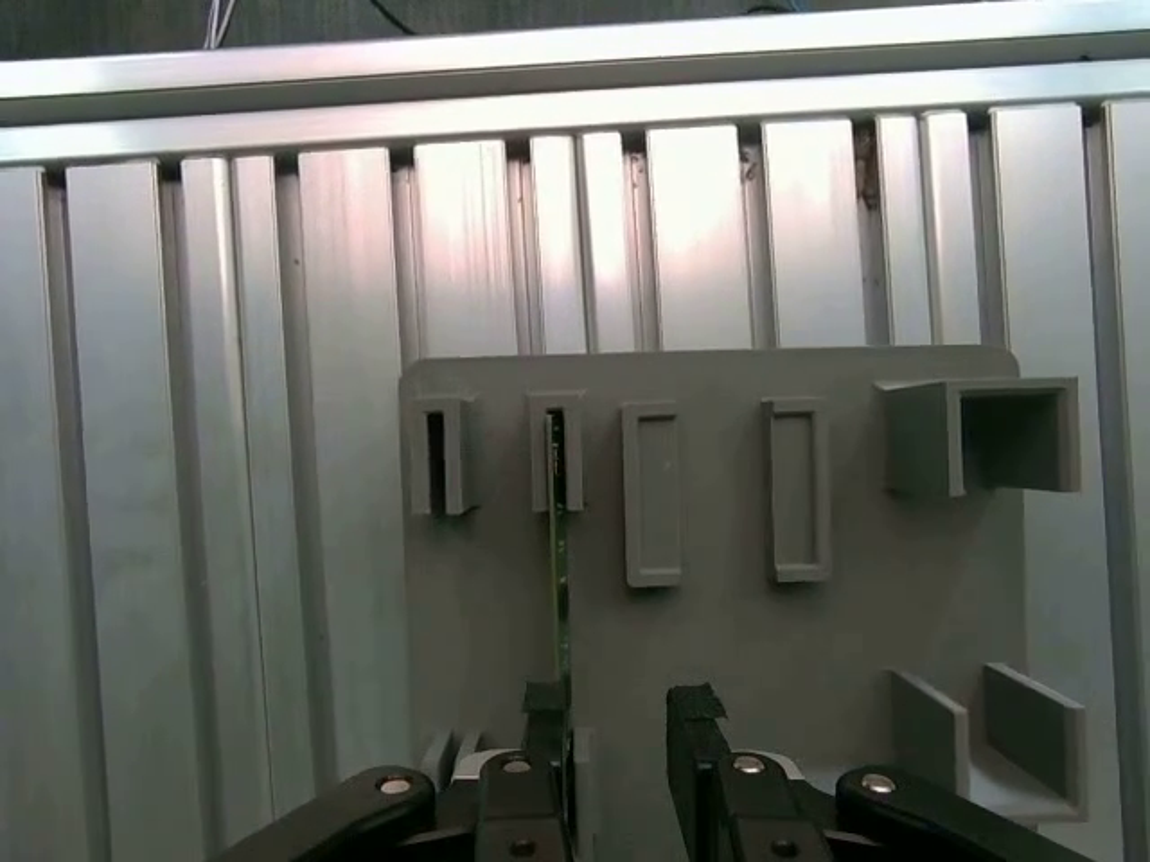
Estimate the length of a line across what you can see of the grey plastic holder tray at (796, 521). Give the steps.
Actual size ≈ 20.4 cm
Opposite edges: (410, 613), (1023, 597)
Size in the image = √((1023 − 410)² + (613 − 597)²) = 613 px
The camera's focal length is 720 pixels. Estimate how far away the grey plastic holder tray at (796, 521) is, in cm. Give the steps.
Depth = focal length × actual size / size in the image = 720 × 20.4 / 613 = 24.0 cm
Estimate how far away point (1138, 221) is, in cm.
24.3
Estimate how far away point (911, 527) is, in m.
0.235
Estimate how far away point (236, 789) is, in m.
0.239
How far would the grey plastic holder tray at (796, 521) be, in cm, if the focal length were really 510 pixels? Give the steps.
Depth = focal length × actual size / size in the image = 510 × 20.4 / 613 = 17.0 cm
